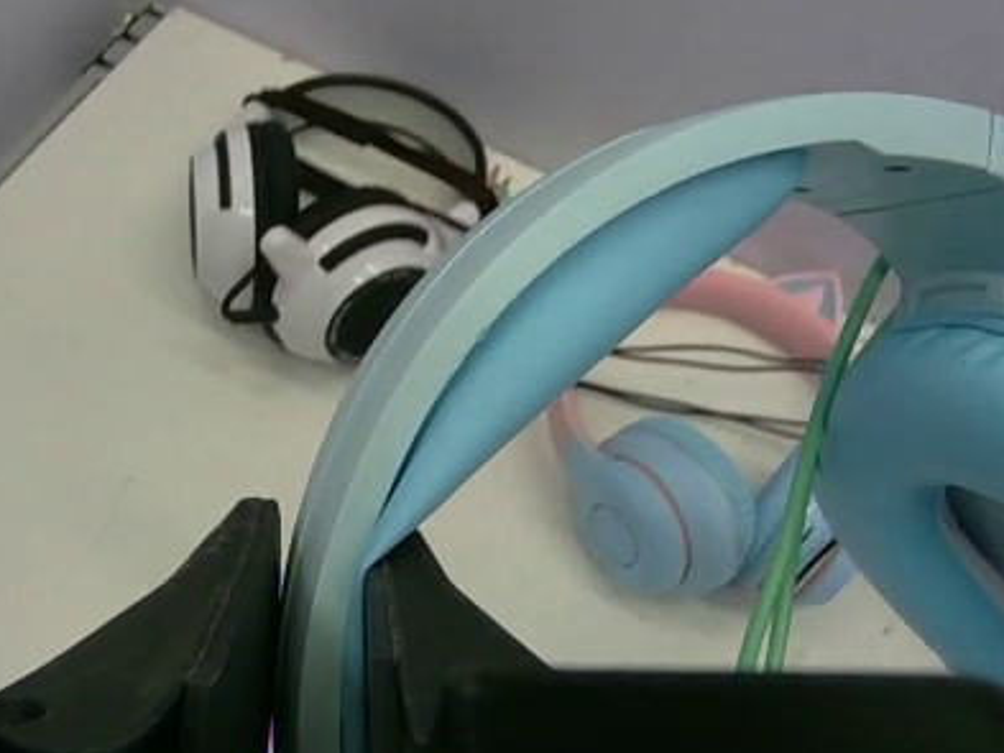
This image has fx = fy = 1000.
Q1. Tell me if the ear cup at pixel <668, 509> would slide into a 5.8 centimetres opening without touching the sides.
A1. no

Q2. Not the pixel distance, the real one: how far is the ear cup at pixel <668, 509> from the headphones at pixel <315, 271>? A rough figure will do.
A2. 20 centimetres

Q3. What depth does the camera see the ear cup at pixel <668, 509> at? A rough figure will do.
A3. 44 centimetres

